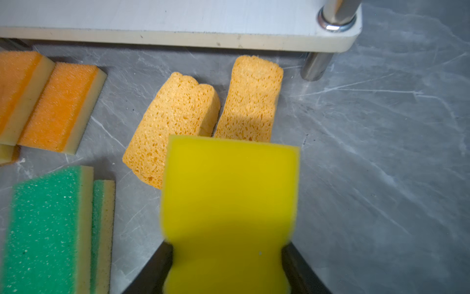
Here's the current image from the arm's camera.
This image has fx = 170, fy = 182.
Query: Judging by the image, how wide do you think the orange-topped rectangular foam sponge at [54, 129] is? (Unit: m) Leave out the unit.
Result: 0.069
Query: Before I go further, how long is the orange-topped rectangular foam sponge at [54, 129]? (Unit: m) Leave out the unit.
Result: 0.113
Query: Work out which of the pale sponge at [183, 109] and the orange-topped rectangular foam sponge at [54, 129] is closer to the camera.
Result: pale sponge
